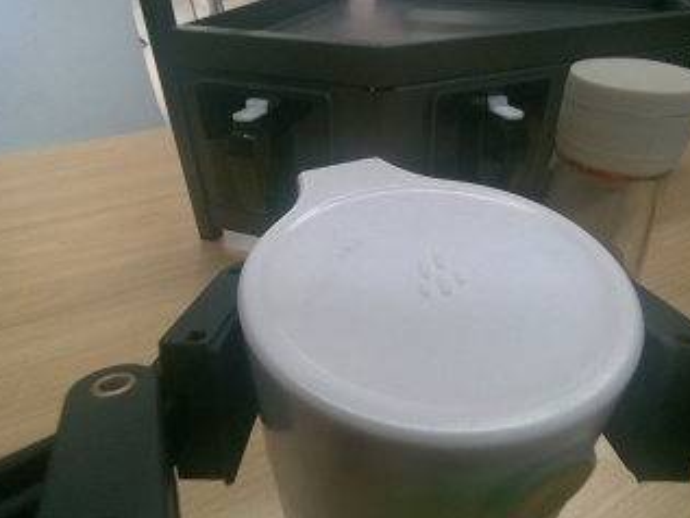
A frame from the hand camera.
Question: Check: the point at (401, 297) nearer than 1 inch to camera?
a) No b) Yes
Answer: a

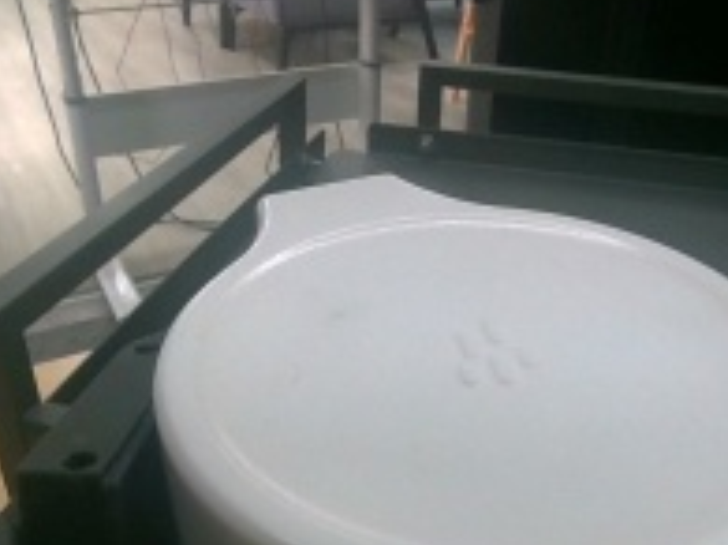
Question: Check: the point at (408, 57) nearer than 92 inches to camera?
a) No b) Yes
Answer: a

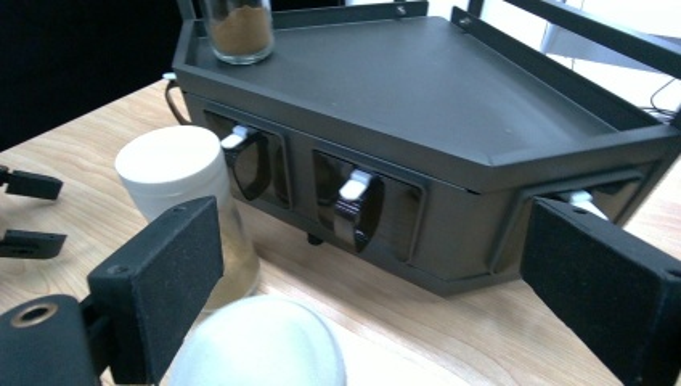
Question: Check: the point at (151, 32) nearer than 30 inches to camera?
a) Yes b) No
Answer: b

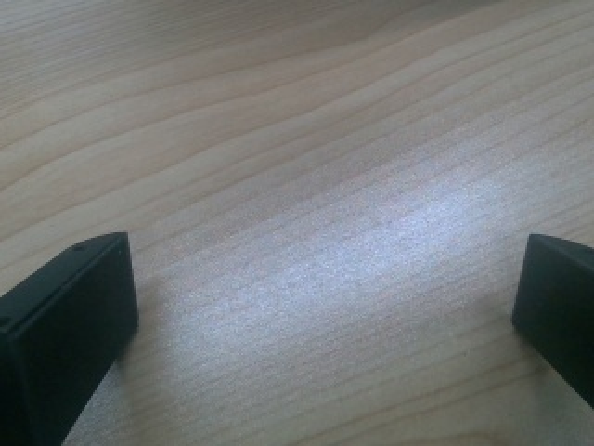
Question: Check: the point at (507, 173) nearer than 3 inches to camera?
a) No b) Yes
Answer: a

